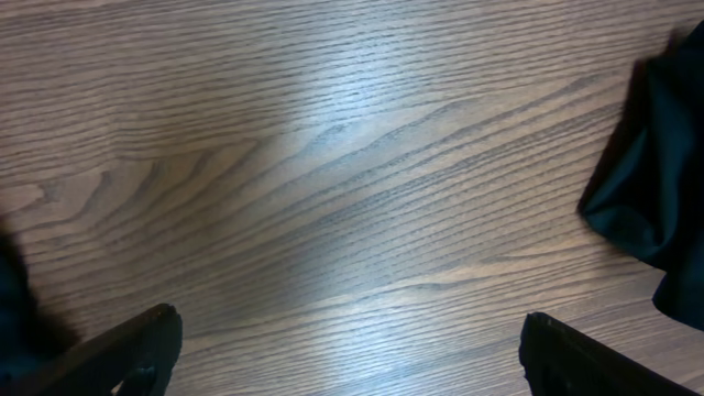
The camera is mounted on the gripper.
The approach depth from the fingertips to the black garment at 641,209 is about 6.4 inches.
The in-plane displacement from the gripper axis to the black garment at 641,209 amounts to 8.4 inches right and 2.0 inches down.
